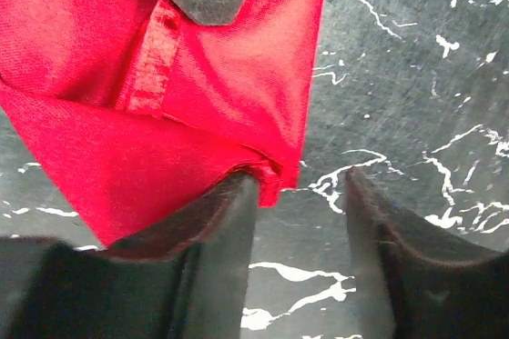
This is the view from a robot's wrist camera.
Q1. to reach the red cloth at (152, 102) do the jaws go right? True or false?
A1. false

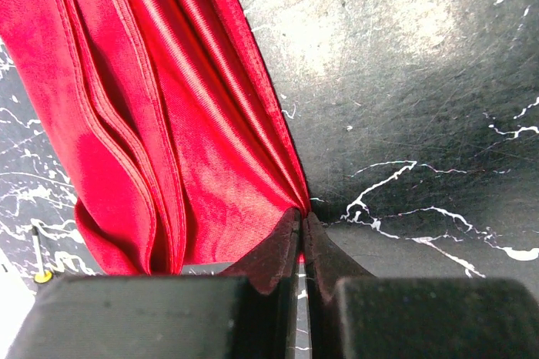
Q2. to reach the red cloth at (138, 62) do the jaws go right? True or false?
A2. false

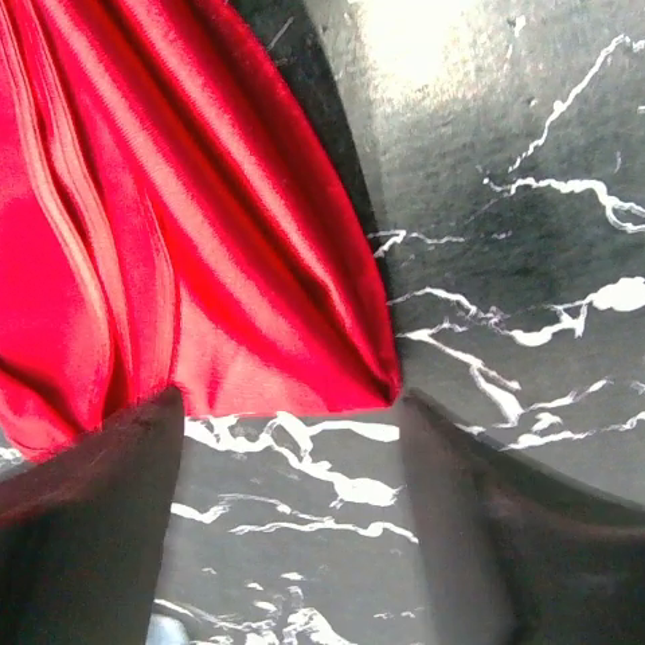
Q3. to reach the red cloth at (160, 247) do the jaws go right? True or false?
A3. false

